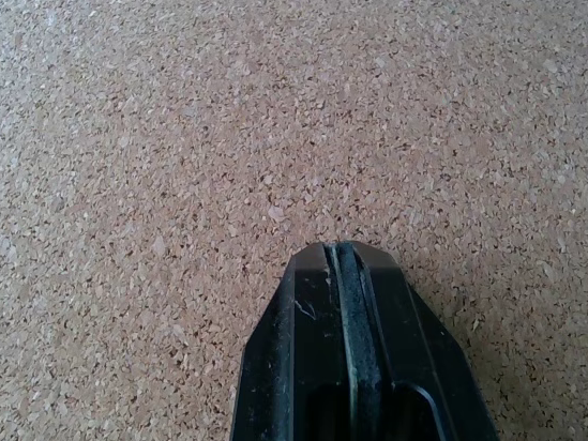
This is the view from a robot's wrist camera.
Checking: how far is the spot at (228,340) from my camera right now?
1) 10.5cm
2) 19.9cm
1) 10.5cm
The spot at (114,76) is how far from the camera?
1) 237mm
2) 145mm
2) 145mm
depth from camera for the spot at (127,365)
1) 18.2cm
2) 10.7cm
2) 10.7cm
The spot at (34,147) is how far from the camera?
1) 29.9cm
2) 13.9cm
2) 13.9cm
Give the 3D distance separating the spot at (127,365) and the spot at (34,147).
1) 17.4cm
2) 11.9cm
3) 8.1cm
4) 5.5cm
3) 8.1cm
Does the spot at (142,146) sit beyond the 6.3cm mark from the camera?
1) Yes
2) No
1) Yes
